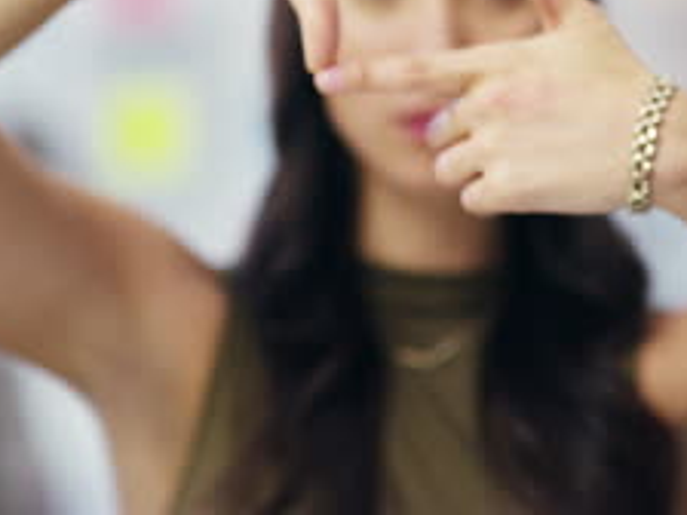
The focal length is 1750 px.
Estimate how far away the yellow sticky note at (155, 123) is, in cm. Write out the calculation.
Endpoints: (149, 75), (149, 183)
True size ≈ 20.7 cm
Size in pixels = 183 - 75 = 108 px
Depth = focal length · true size / size in pixels = 1750 · 20.7 / 108 = 335.4 cm
